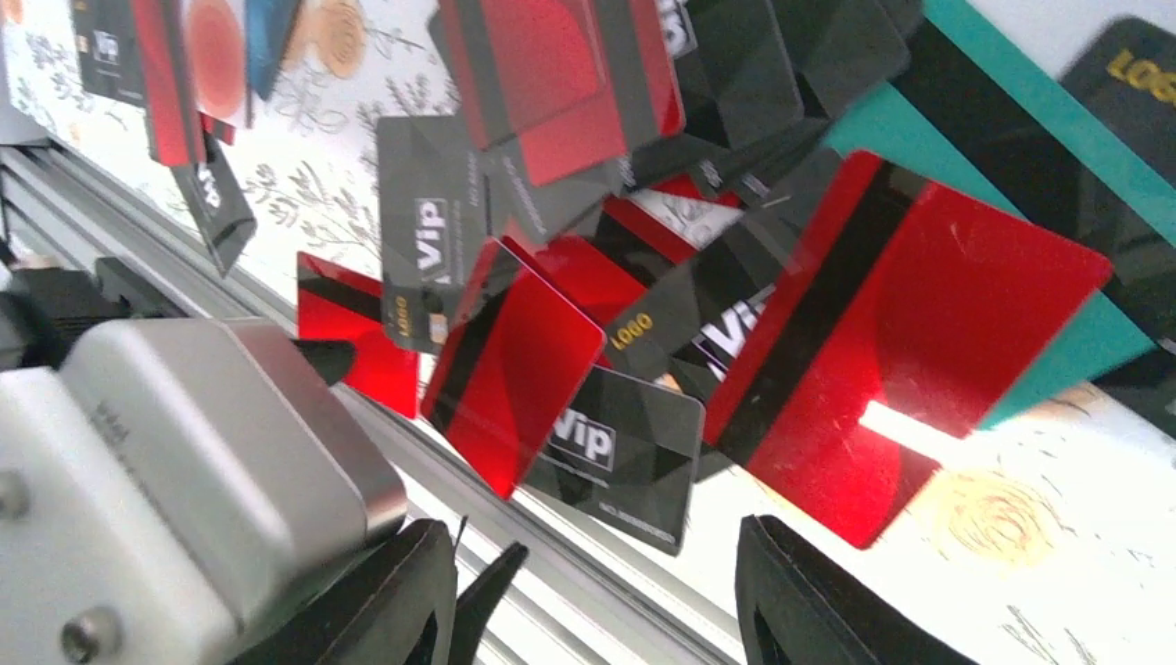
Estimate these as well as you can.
If the large red card at <932, 290> were picked up and set down right beside the black Vip card at <615, 464>, would it have moved mostly away from the camera or toward the camera?
Answer:
away from the camera
If a robot that mixes up left and right were told to grab the one on the right in this view, which of the large red card at <932, 290> or the black Vip card at <615, 464> would it grab?
Answer:
the black Vip card
Suppose the photo fades out column by column, beginning on the right. Is the large red card at <932, 290> gone before the middle of the picture?
Answer:
yes
Once the picture is rotated 180 degrees, which would have the larger top-origin y pixel value, the black Vip card at <615, 464> or the large red card at <932, 290>?
Answer:
the large red card
Assuming the black Vip card at <615, 464> and the large red card at <932, 290> were identical in real size, which would cover more pixels, the large red card at <932, 290> or the black Vip card at <615, 464>?
Answer:
the large red card
